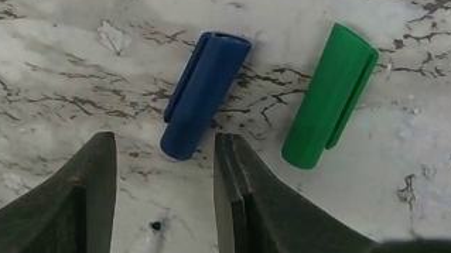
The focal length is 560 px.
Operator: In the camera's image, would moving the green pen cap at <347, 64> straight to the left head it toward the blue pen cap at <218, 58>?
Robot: yes
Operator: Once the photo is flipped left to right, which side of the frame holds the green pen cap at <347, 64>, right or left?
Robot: left
